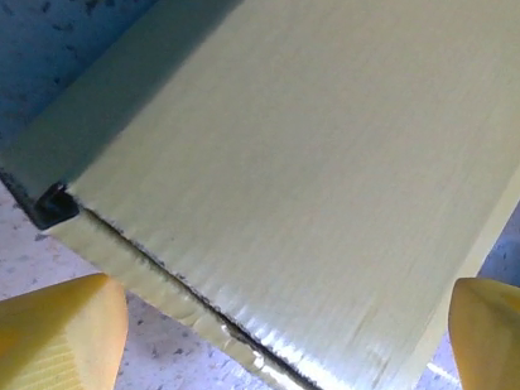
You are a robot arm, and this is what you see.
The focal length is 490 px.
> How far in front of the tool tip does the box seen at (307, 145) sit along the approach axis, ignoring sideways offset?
~2.2 centimetres
